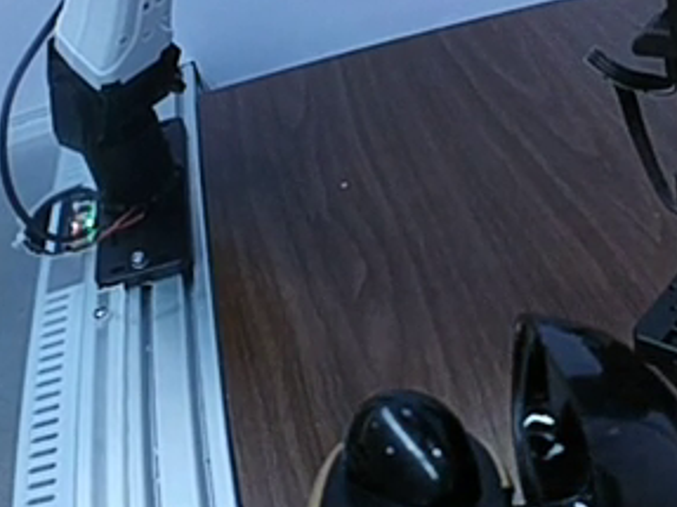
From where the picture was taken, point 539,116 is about 58.2 cm away.
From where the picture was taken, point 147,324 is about 49.6 cm away.
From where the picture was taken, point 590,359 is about 9.3 cm away.
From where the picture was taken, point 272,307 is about 48.8 cm away.
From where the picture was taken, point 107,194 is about 57.1 cm away.
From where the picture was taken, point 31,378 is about 47.8 cm away.
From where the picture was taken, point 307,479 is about 38.9 cm away.
